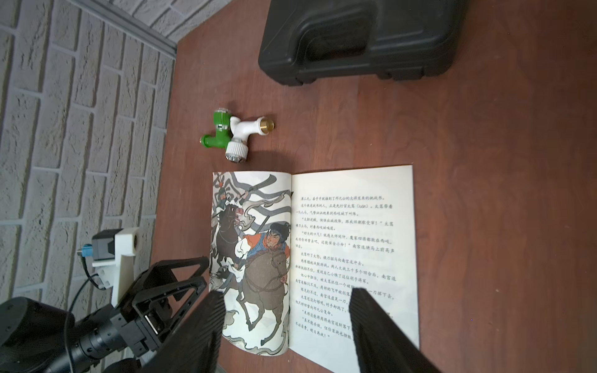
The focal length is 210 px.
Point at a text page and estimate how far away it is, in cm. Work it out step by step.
Location: (353, 207)
Edges: (290, 272), (416, 267)
Size in the image = √((416 - 290)² + (272 - 267)²) = 126 px
Physical size ≈ 16.3 cm
Depth = focal length · physical size / size in the image = 210 · 16.3 / 126 = 27.2 cm
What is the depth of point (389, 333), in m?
0.065
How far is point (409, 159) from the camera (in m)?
0.232
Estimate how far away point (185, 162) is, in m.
0.550
